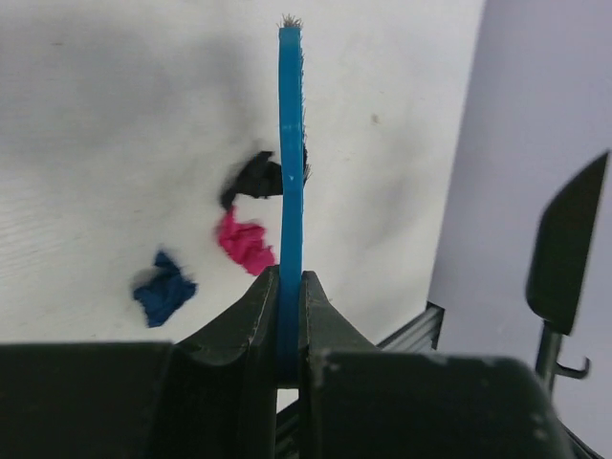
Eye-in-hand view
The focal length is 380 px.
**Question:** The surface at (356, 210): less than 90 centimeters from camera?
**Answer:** Yep.

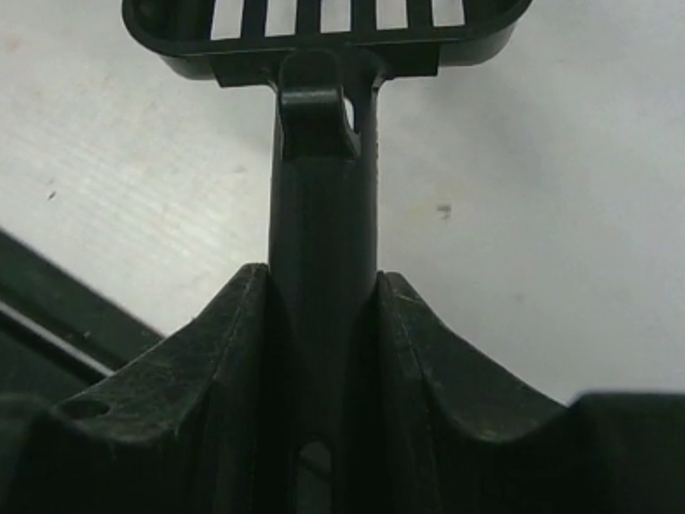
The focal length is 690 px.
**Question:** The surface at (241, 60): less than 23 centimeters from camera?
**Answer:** Yep.

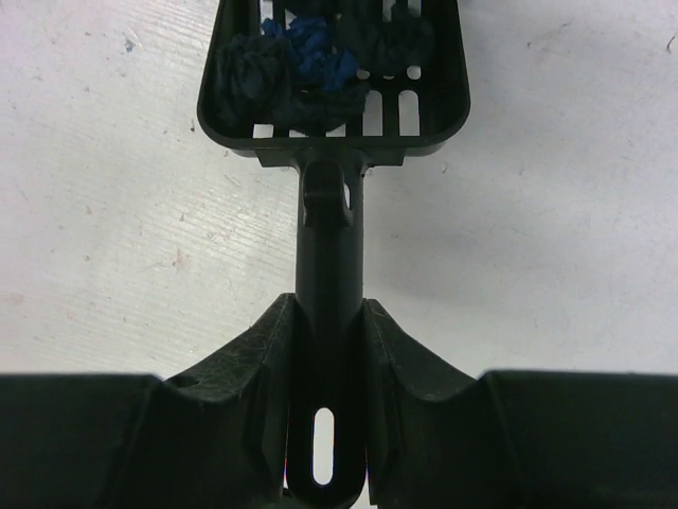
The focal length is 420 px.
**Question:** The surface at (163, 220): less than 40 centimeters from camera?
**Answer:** Yep.

